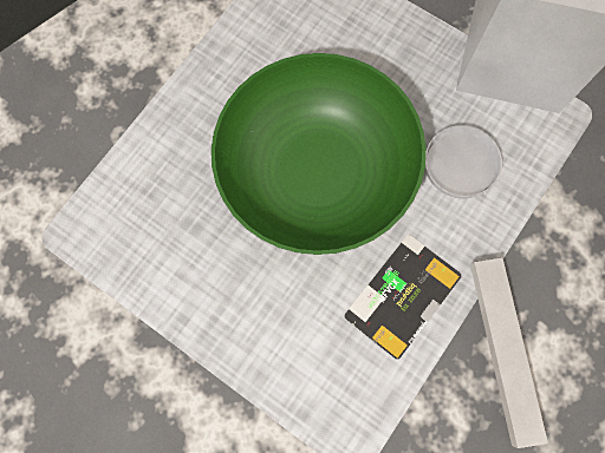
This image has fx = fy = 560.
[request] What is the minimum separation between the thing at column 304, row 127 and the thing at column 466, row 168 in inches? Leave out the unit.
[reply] 0.8
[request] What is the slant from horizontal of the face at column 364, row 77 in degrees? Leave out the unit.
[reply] 68
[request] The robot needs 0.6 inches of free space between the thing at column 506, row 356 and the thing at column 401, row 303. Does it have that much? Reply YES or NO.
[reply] NO
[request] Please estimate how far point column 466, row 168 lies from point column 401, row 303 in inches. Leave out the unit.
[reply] 5.0
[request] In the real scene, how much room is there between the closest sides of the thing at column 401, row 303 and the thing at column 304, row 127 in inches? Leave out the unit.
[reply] 1.2
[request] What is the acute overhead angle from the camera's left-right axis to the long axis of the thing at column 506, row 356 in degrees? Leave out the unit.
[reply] 81
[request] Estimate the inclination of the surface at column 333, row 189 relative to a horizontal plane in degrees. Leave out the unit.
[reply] 0
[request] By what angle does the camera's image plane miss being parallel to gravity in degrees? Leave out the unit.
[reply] 76
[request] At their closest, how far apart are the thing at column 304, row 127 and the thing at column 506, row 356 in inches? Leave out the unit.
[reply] 2.8
